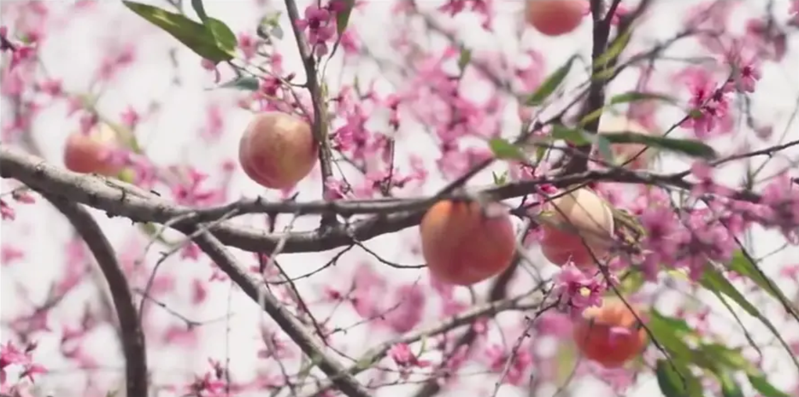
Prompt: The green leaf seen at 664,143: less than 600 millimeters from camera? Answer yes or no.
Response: no

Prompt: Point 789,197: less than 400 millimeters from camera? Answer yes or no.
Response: no

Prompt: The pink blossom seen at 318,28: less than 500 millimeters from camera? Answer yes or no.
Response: no

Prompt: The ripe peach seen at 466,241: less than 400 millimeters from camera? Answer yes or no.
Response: no

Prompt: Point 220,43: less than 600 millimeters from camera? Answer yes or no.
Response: no

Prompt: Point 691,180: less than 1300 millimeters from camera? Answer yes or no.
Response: yes

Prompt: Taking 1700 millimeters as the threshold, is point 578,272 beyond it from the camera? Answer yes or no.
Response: no

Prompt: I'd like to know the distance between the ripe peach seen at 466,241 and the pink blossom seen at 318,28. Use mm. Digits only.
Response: 309

